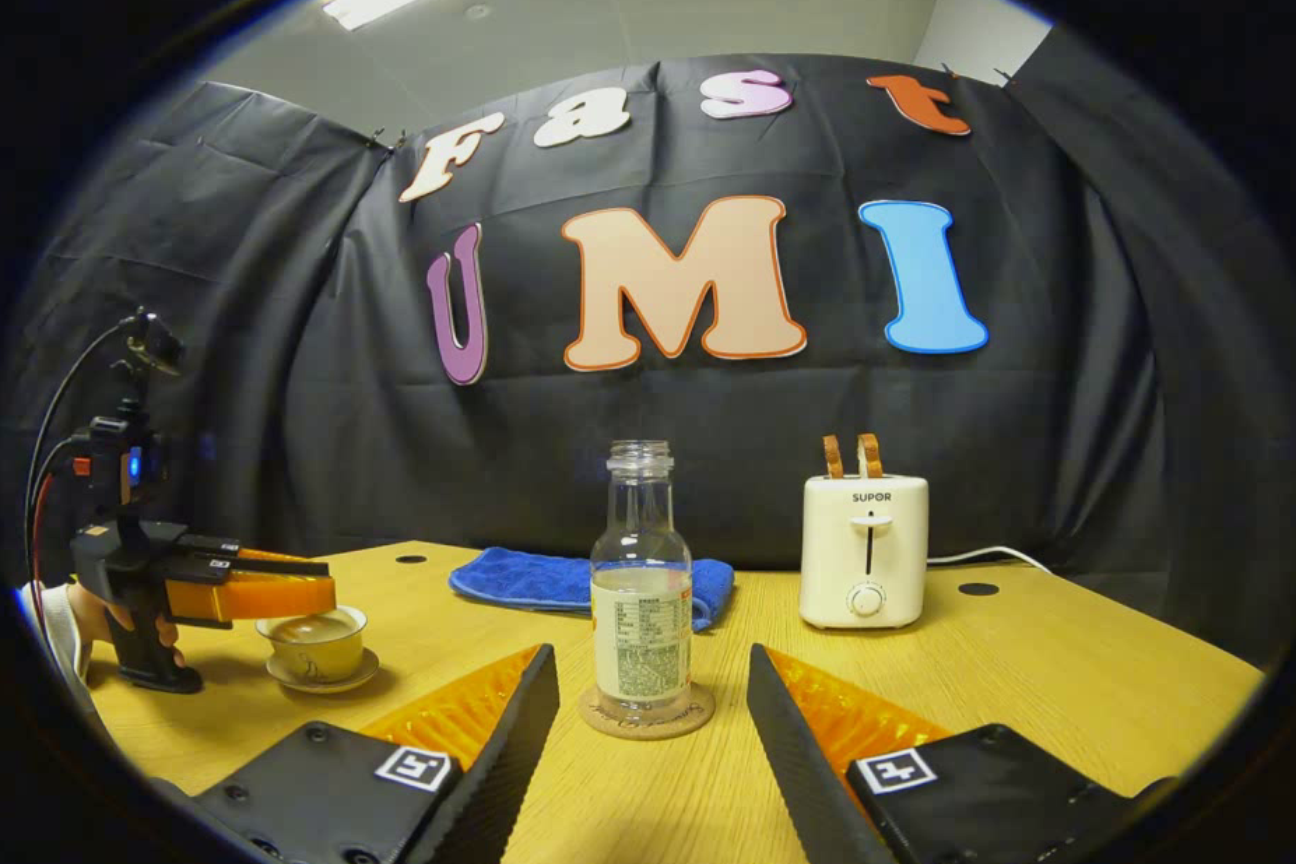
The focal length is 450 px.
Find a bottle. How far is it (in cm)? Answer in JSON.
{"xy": [642, 614], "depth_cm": 23.3}
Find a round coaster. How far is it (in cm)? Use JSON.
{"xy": [698, 712], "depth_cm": 25.3}
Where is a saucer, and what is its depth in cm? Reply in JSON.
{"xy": [368, 660], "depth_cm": 25.1}
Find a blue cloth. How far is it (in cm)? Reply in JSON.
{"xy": [517, 579], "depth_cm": 50.9}
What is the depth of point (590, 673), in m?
0.319
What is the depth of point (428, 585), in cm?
53.7
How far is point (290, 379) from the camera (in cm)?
88.6
